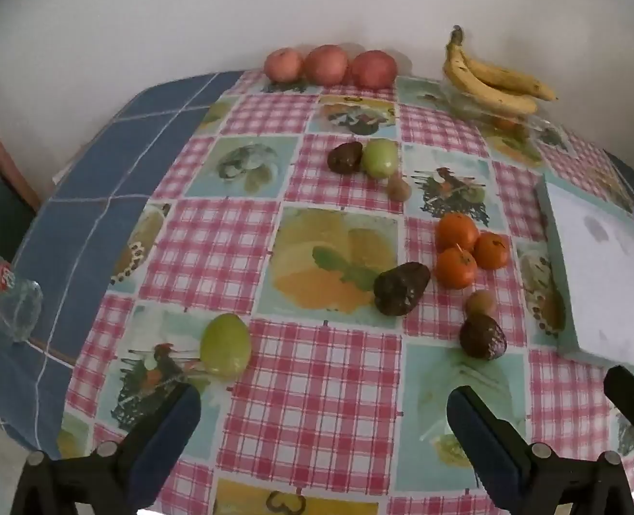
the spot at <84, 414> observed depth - 18.2 cm.
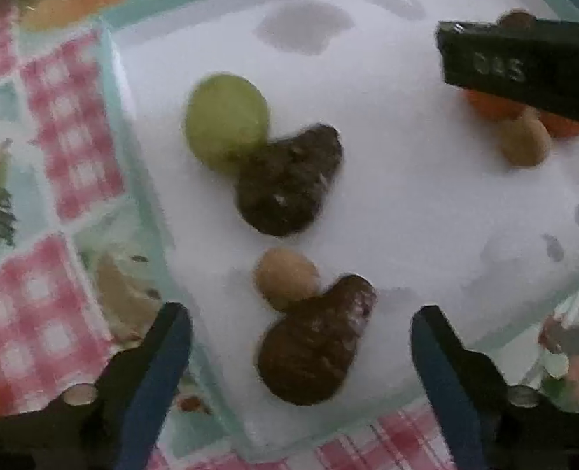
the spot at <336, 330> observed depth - 15.4 cm.
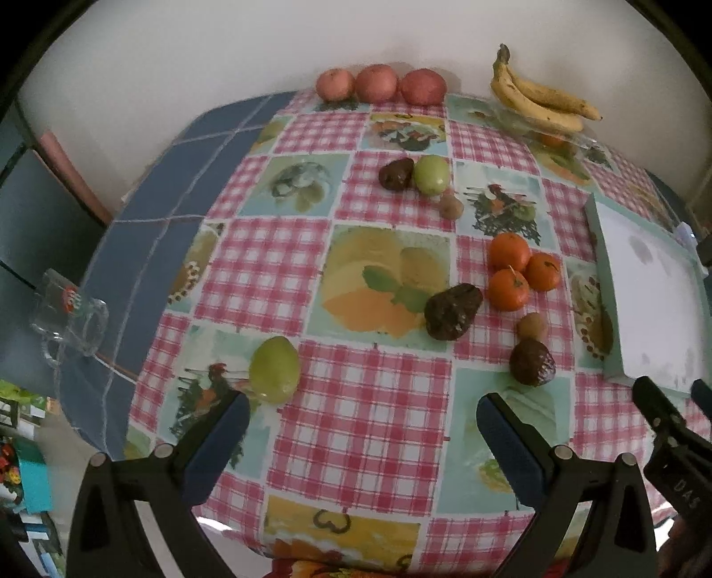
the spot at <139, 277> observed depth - 27.3 cm.
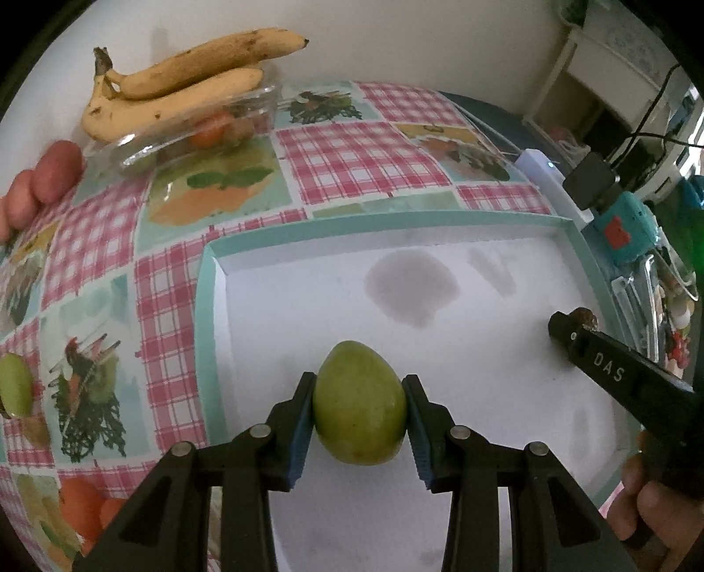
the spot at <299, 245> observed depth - 14.4 cm.
